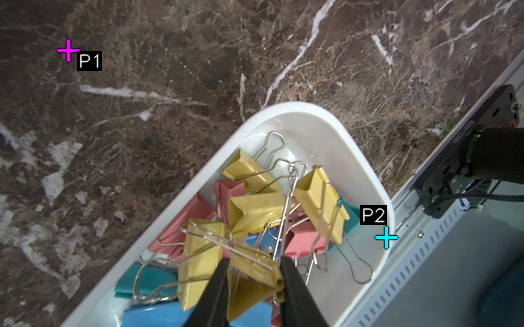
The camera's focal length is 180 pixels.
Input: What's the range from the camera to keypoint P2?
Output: approximately 150 mm
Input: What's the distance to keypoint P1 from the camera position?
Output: approximately 121 mm
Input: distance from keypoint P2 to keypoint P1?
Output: approximately 266 mm
